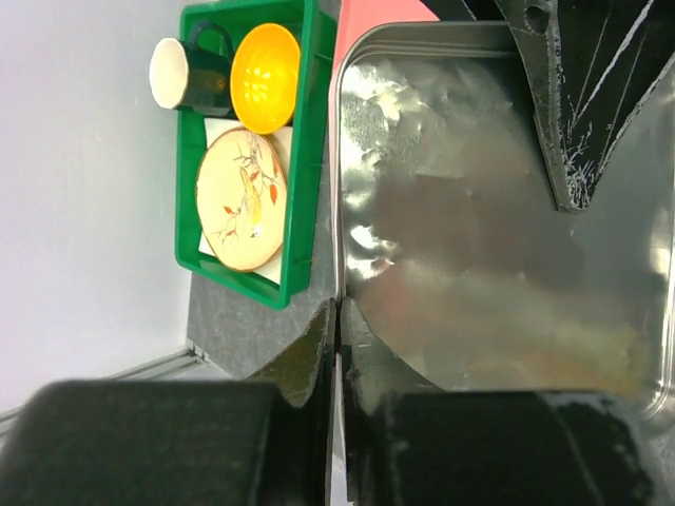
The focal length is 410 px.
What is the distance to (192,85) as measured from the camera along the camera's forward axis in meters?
0.501

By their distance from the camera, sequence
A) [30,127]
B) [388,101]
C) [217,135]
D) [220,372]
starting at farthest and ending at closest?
[220,372], [217,135], [30,127], [388,101]

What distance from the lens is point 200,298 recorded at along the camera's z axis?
74.0 cm

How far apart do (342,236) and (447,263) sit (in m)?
0.050

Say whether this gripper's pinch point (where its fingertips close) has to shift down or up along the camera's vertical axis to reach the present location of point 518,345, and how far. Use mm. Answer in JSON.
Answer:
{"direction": "down", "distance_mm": 22}

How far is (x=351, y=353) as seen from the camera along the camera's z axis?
0.093 meters

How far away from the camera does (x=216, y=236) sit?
63.2cm

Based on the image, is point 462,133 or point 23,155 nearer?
point 462,133

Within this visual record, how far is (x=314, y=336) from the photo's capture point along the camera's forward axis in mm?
103

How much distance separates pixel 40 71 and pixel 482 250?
57.4 cm

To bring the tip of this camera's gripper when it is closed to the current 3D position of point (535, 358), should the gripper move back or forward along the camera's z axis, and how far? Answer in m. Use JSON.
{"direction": "forward", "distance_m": 0.038}

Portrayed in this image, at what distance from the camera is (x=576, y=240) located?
0.187 m

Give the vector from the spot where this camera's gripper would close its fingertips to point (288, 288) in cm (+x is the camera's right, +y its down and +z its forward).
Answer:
(-6.7, 2.4, 36.9)

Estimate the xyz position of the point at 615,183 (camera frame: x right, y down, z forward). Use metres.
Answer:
(0.124, -0.032, 0.187)

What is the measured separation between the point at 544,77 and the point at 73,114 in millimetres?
589

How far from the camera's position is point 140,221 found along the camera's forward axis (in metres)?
0.659

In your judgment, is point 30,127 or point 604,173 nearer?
point 604,173

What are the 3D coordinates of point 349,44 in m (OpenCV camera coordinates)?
(0.007, -0.243, 0.475)

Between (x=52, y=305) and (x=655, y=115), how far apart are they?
27.94 inches

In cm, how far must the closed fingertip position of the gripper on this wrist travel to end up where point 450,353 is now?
5.9

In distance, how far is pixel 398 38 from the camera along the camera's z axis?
129 millimetres

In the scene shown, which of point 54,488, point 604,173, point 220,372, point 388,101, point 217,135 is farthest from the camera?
point 220,372

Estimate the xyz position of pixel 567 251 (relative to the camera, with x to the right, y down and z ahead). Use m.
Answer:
(0.102, -0.001, 0.187)

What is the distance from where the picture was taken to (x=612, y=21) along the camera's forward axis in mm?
136

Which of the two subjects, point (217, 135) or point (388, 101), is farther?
point (217, 135)

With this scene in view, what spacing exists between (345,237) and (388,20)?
0.395 meters
